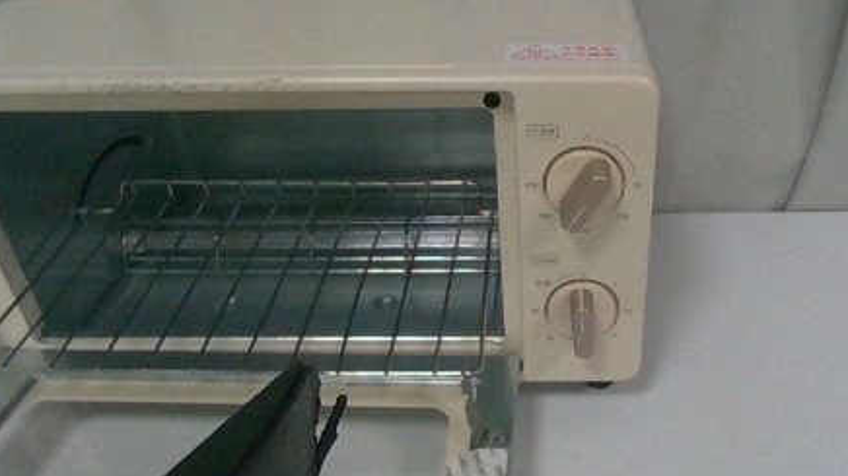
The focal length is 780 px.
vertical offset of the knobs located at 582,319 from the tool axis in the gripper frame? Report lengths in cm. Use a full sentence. The TCP, moving up or down in the gripper's own frame to center on the knobs located at 582,319, needs to go 17.6 cm down.
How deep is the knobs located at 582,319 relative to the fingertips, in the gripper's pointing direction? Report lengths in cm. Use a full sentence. The remaining forward travel before the fingers are even with the knobs located at 582,319 is 22.5 cm.
